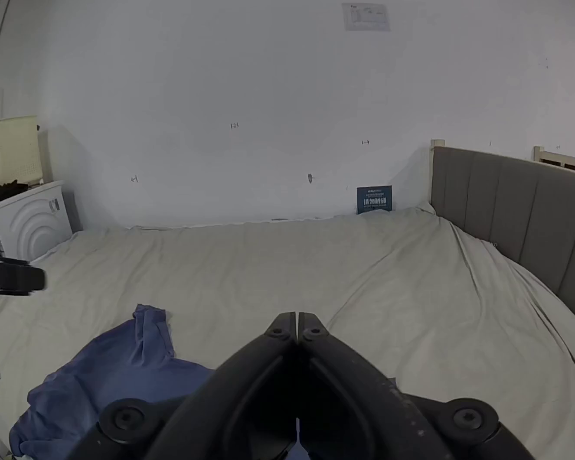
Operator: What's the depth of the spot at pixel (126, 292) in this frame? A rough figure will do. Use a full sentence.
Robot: The camera sees the spot at pixel (126, 292) at a depth of 608 millimetres.
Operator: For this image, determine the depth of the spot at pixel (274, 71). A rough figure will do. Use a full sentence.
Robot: In camera coordinates, the spot at pixel (274, 71) has a depth of 962 millimetres.
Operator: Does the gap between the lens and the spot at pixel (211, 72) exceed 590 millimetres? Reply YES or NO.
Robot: YES
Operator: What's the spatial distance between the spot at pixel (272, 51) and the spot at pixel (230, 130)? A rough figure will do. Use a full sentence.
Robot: A string stretched from the spot at pixel (272, 51) to the spot at pixel (230, 130) would measure 424 millimetres.
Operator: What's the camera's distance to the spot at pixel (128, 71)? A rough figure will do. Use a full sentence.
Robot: Relative to the camera, the spot at pixel (128, 71) sits at a depth of 981 millimetres.
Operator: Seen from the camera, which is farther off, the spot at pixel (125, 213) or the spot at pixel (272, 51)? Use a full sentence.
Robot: Comparing the spot at pixel (272, 51) and the spot at pixel (125, 213), the more distant object is the spot at pixel (125, 213).
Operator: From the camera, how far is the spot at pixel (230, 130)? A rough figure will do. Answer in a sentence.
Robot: The camera's distance to the spot at pixel (230, 130) comes out to 1075 millimetres.
